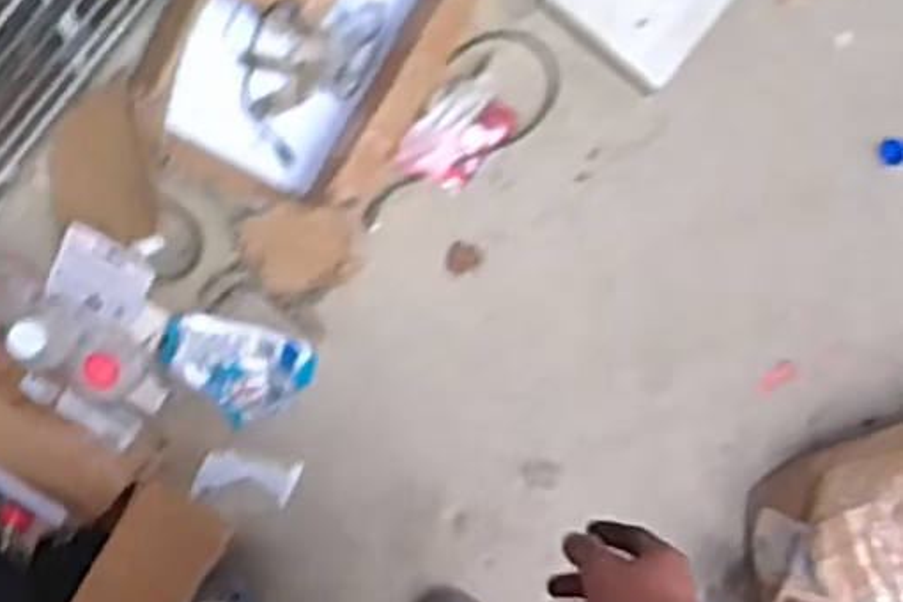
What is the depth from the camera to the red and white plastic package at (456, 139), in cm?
123.2
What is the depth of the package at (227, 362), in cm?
123.5
